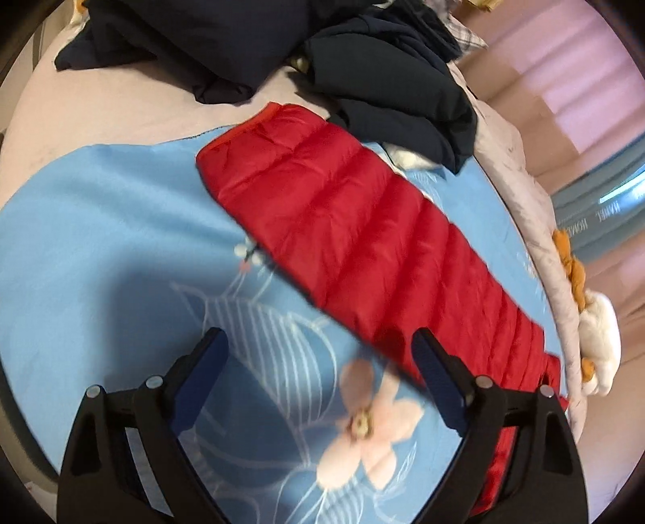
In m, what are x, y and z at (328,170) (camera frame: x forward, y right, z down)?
(0.149, 0.003, -0.059)

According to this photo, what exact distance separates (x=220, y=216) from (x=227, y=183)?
0.061 ft

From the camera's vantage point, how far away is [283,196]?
0.425ft

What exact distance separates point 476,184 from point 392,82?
0.999 feet

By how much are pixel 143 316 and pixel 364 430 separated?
13.1 cm

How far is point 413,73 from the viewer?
20.3 cm

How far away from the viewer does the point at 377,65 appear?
20.0 cm

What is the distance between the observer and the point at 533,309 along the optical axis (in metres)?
0.359

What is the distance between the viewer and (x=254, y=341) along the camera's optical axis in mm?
111

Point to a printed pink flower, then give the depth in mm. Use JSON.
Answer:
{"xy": [369, 427], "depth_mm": 121}

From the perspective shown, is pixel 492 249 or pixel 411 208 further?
pixel 492 249

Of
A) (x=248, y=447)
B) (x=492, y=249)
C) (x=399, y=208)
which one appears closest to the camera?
(x=248, y=447)

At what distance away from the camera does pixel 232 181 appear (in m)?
0.124

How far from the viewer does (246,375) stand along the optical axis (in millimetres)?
103

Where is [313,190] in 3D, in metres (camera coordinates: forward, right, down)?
(0.139, -0.005, -0.043)

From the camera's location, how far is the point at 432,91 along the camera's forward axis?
207mm

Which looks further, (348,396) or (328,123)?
(328,123)

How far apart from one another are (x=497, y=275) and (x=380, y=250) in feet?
0.856
